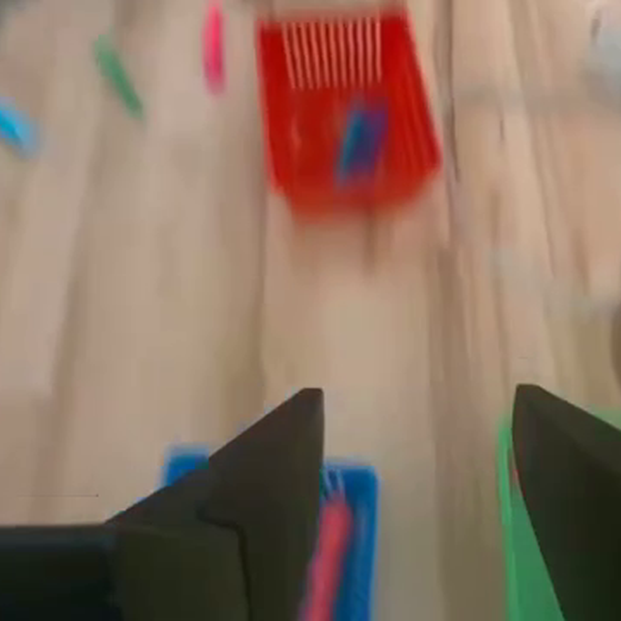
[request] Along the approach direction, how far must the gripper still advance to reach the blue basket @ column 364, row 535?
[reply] 137 millimeters.
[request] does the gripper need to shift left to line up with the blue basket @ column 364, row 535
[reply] Yes.
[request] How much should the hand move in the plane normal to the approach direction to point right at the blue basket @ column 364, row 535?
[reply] Left by 13 millimeters and down by 156 millimeters.
